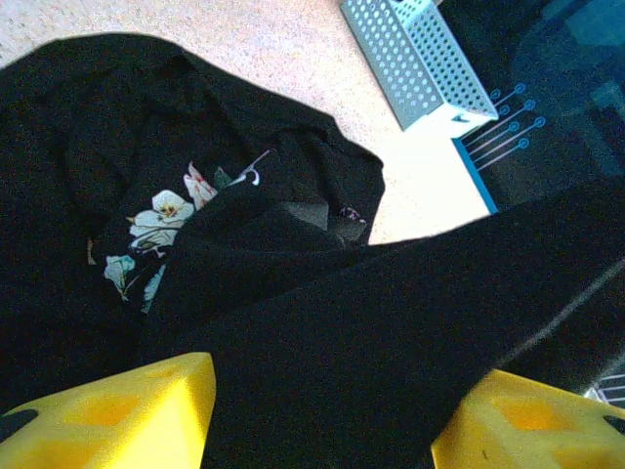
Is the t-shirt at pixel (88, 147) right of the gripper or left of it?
left

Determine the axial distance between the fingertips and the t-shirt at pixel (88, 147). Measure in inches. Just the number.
6.9

